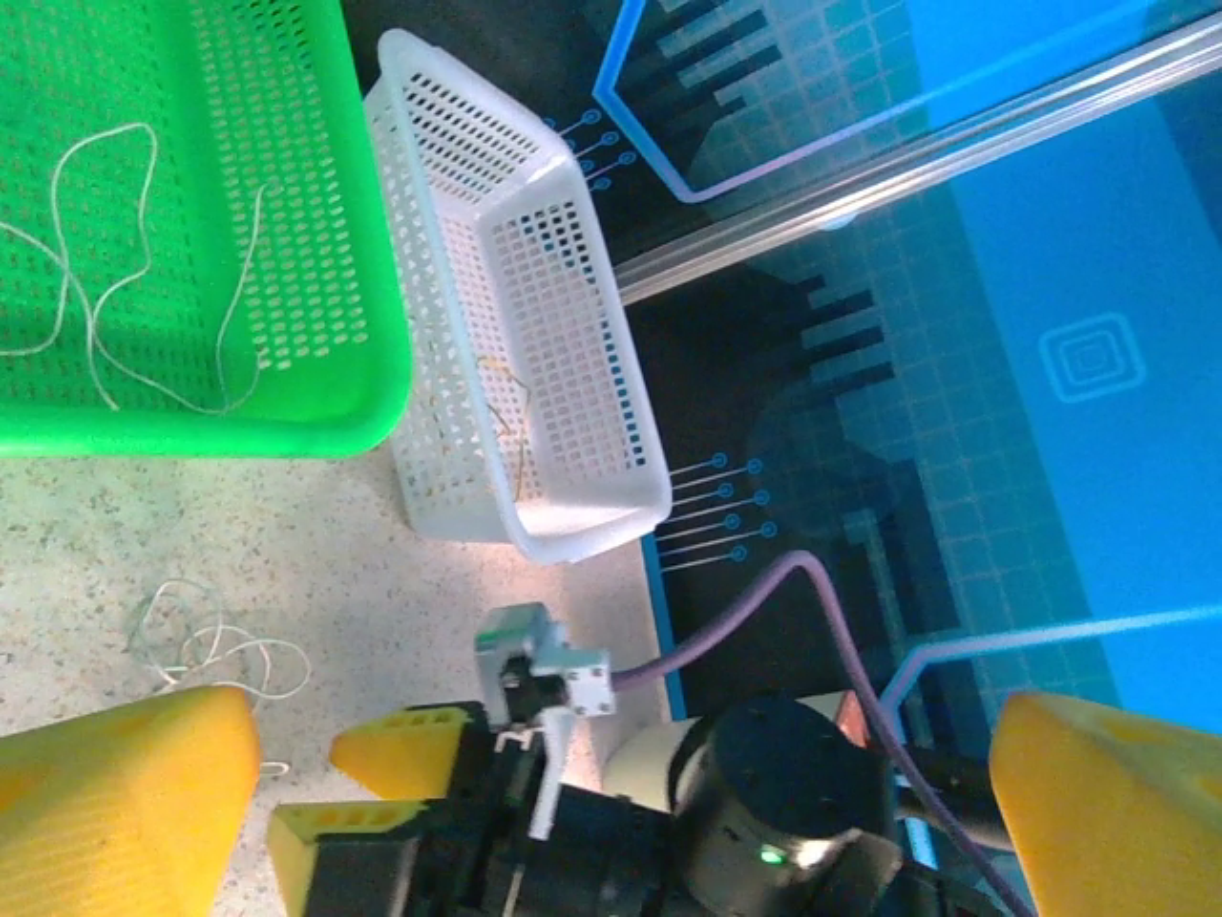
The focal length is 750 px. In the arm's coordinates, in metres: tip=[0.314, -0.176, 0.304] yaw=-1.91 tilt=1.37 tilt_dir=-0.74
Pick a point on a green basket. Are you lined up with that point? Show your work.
Green basket: pixel (289, 423)
Spot straight below the gripper: left of the image
Offset right in the image ~ 0.059 m
Offset up in the image ~ 0.172 m
Image right, in the arm's axes = (cos(yaw), sin(yaw)) = (cos(-1.91), sin(-1.91)) = (-0.333, -0.943)
Image up, in the arm's axes = (-sin(yaw), cos(yaw)) = (0.943, -0.333)
Move = offset right * image right + offset up * image up = 0.059 * (-0.333, -0.943) + 0.172 * (0.943, -0.333) = (0.143, -0.113) m
New position = tip + move = (0.314, -0.176) + (0.143, -0.113) = (0.457, -0.289) m
Distance to move = sqrt(0.143**2 + (-0.113)**2) = 0.182 m
Lined up (within 0.02 m)? 0.182 >= 0.02, so no
